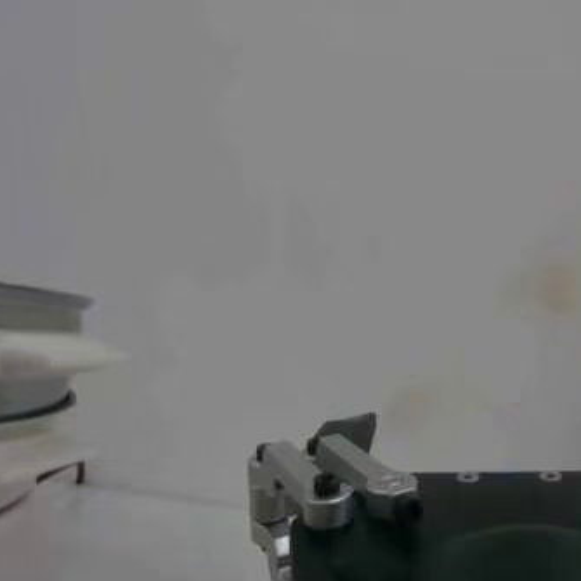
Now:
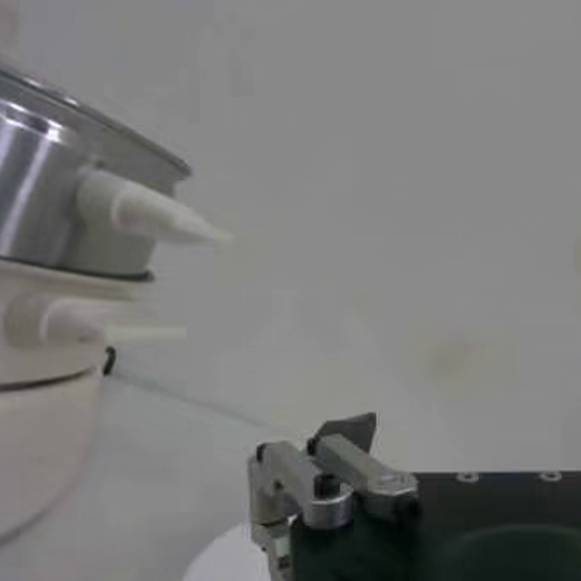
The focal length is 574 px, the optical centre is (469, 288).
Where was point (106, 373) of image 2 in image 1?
[79, 483]
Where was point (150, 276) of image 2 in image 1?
[69, 402]
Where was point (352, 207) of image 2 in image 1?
[291, 282]
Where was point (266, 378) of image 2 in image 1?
[235, 459]
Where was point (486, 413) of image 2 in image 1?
[451, 455]
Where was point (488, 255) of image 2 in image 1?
[427, 304]
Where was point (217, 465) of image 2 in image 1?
[181, 557]
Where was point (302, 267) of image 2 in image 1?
[253, 348]
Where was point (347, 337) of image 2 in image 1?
[306, 406]
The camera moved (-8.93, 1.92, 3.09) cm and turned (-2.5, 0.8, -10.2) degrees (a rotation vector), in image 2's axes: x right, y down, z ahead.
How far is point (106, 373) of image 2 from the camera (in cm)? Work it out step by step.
In image 1: (79, 483)
Lens distortion: small
Without the rotation = (79, 483) rotated by (2.5, -0.8, 10.2) degrees = (45, 385)
Disparity in x = 45 - 106 = -61 px
Pixels from centre = 45 - 469 = -424 px
Depth = (focal length * move right - pixels from centre * move ahead) / disparity = (574 * (-8.93) - (-424) * 3.09) / (-61) = (-5125.82 - (-1310.16)) / (-61) = -3815.66 / (-61) = 62.6 cm
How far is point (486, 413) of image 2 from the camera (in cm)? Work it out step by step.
In image 1: (451, 455)
Lens distortion: small
Without the rotation = (451, 455) rotated by (2.5, -0.8, 10.2) degrees = (416, 422)
Disparity in x = 416 - 486 = -70 px
Pixels from centre = 416 - 469 = -53 px
Depth = (focal length * move right - pixels from centre * move ahead) / disparity = (574 * (-8.93) - (-53) * 3.09) / (-70) = (-5125.82 - (-163.77)) / (-70) = -4962.05 / (-70) = 70.9 cm
